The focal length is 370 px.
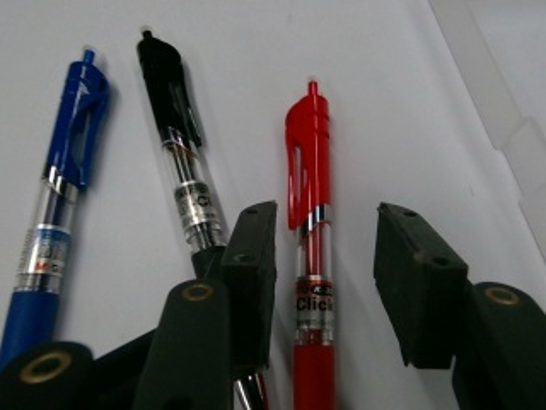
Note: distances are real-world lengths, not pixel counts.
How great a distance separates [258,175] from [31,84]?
10.0 cm

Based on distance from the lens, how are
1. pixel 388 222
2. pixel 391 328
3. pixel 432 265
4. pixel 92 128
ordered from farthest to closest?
pixel 92 128
pixel 391 328
pixel 388 222
pixel 432 265

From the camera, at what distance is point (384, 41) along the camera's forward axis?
15.7 centimetres

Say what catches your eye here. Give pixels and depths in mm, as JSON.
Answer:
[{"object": "red pen", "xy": [309, 171], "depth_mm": 125}, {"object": "black pen", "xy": [176, 146], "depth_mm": 129}, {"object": "blue pen", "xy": [63, 171], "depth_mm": 127}]

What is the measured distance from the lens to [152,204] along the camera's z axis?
131 mm

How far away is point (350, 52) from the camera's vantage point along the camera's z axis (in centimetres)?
15.6

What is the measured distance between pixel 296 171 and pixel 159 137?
0.177 ft

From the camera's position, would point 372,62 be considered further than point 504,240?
Yes

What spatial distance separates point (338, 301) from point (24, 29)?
0.171 m

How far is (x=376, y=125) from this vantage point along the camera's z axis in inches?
5.58

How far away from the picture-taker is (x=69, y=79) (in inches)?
5.54

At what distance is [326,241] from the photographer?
0.382 ft

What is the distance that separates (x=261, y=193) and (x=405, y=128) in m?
0.061

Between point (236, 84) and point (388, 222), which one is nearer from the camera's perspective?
point (388, 222)

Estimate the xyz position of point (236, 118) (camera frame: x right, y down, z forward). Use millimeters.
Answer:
(-14, -33, 144)

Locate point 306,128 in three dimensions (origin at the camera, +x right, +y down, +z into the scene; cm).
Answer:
(1.2, -2.7, 13.2)

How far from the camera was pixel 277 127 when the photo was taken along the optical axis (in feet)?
0.466

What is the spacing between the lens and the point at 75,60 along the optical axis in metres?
0.156
